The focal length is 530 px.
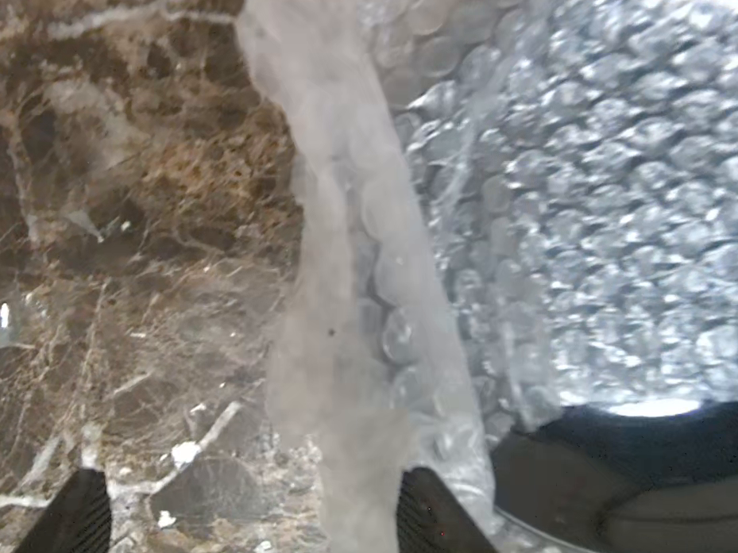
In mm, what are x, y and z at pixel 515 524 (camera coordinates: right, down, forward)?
(37, 62, 170)

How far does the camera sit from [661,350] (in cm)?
16.1

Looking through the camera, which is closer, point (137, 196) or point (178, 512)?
point (137, 196)

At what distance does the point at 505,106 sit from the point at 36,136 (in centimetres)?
13.3

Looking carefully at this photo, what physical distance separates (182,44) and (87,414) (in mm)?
113

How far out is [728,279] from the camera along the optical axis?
156mm

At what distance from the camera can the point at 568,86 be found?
0.14 meters

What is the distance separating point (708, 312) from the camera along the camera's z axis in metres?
0.16

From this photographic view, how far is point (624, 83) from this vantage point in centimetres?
13.9

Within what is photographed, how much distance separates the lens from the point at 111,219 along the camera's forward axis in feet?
0.49

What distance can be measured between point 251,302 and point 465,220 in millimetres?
64

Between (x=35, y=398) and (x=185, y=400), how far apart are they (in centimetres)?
5.0

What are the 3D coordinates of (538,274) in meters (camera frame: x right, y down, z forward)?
(0.042, -0.002, 0.154)

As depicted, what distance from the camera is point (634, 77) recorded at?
5.45 inches

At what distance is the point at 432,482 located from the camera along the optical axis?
9.7 cm

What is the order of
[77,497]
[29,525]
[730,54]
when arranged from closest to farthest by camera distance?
[77,497]
[730,54]
[29,525]

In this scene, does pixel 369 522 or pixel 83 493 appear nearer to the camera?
pixel 83 493
